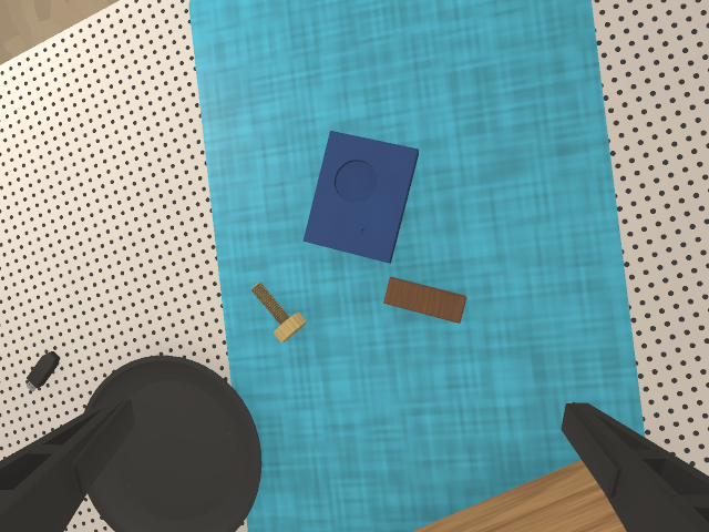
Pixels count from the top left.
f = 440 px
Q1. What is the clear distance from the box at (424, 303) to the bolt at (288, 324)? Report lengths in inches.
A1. 2.3

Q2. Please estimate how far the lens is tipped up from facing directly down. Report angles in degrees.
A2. 10

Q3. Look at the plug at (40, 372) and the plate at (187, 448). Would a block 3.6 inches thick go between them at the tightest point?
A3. No

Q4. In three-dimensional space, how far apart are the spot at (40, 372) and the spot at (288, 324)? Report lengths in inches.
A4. 8.9

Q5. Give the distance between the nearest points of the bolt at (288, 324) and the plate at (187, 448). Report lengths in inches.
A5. 2.1

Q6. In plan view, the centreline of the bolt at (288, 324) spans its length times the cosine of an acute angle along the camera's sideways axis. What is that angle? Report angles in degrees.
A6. 49

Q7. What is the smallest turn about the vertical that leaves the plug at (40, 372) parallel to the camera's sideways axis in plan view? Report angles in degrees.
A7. 51

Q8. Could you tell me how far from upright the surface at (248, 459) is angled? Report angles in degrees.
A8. 69

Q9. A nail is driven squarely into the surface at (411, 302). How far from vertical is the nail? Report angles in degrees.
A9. 0

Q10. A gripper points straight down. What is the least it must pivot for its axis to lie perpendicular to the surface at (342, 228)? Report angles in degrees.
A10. 0

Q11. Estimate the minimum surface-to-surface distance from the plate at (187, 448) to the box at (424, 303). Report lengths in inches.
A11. 5.1

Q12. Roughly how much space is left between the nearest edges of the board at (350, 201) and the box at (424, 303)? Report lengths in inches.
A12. 0.4

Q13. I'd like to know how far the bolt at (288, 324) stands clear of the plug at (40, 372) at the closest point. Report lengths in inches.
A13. 7.3

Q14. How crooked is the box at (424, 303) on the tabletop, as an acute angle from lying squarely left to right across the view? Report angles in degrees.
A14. 14

